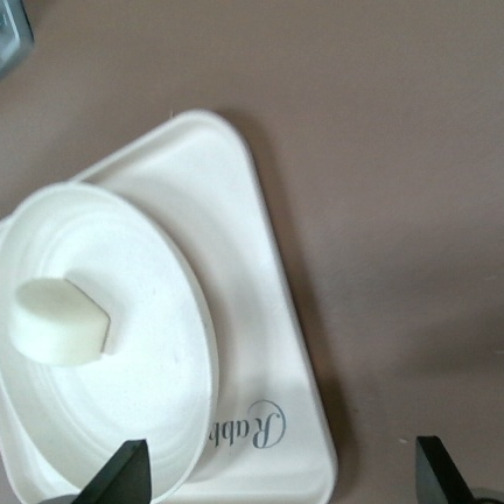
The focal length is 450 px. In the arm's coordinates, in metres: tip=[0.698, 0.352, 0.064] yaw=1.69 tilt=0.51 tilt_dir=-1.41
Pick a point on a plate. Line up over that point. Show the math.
Plate: pixel (158, 303)
Spot straight below the gripper: (356, 386)
Gap right in the image ≈ -0.126 m
Gap up in the image ≈ 0.032 m
Image right, in the arm's axes = (cos(yaw), sin(yaw)) = (cos(1.69), sin(1.69)) = (-0.119, 0.993)
Image up, in the arm's axes = (-sin(yaw), cos(yaw)) = (-0.993, -0.119)
Move = gap right × image right + gap up × image up = -0.126 × (-0.119, 0.993) + 0.032 × (-0.993, -0.119) = (-0.017, -0.129) m
Goal = tip + move = (0.698, 0.352) + (-0.017, -0.129) = (0.681, 0.223) m
Length of the move = √((-0.017)² + (-0.129)²) = 0.130 m
Lined up already (within 0.02 m)? 0.130 ≥ 0.02, so no
